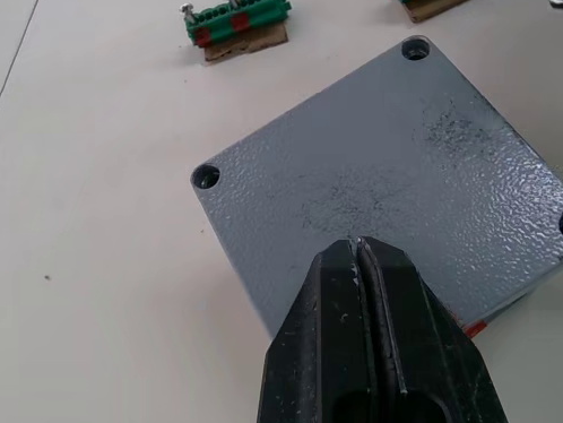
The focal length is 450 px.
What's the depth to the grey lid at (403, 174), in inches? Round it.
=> About 4 inches
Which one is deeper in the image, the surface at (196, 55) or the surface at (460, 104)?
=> The surface at (196, 55)
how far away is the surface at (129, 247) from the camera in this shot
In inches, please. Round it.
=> About 7 inches
